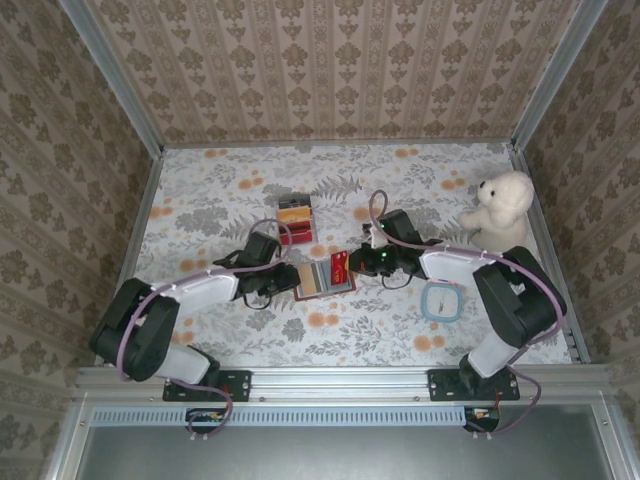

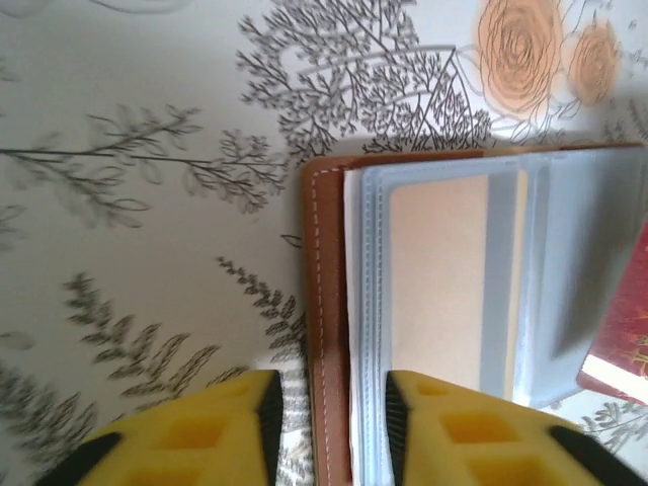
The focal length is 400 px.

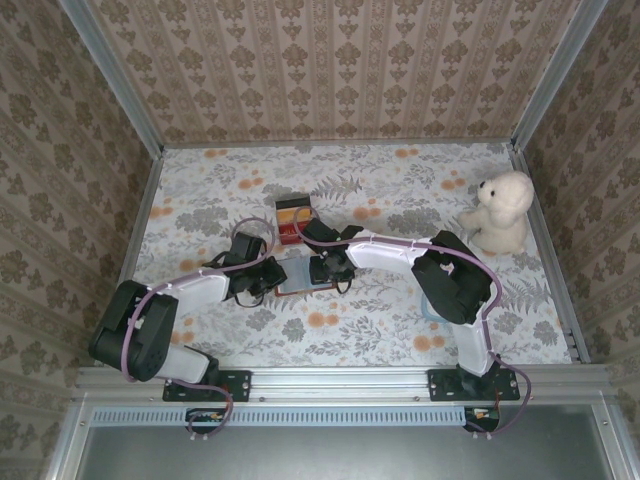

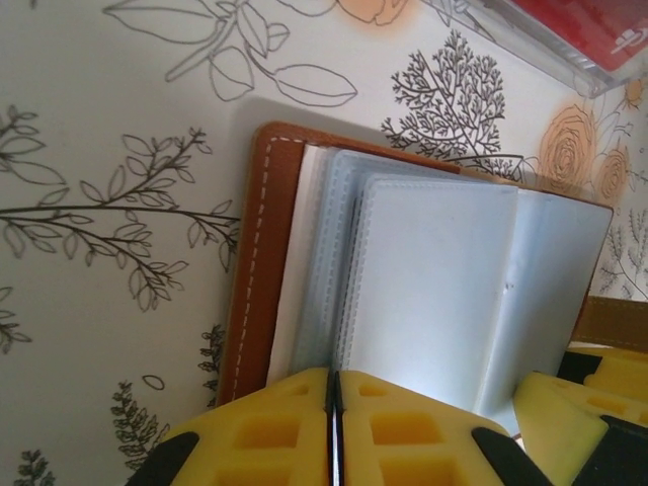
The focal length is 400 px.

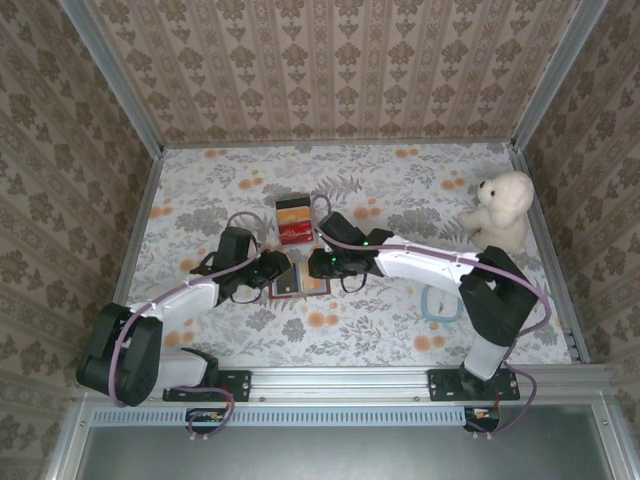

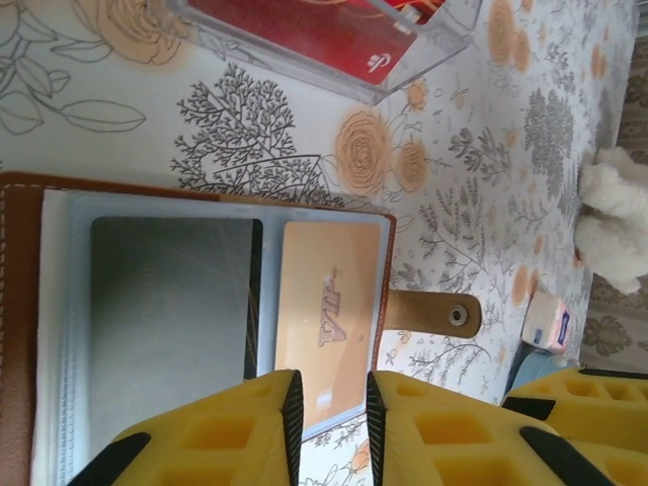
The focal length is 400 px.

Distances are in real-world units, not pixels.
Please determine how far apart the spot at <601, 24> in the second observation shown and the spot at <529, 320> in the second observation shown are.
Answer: 110 mm.
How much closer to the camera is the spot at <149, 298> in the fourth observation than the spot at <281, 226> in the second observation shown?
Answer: 21 mm.
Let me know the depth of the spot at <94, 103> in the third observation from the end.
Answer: 64 mm.
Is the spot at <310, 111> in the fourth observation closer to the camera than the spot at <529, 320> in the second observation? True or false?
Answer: True.
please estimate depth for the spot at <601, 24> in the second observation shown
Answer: 142 mm.
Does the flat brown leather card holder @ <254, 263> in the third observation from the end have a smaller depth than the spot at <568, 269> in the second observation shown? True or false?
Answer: True.
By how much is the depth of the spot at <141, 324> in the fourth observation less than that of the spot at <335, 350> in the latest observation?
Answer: 95 mm.
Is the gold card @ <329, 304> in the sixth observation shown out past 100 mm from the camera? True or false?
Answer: True.
